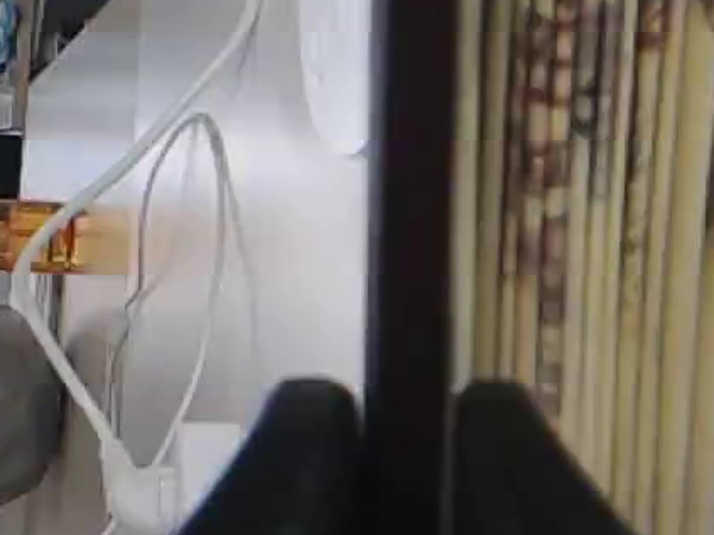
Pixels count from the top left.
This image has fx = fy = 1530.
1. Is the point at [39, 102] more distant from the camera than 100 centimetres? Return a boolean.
true
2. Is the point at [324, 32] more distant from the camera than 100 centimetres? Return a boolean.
false
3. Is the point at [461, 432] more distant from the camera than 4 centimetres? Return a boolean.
true
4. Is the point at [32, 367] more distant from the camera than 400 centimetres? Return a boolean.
false
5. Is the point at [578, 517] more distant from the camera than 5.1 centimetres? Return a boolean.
true
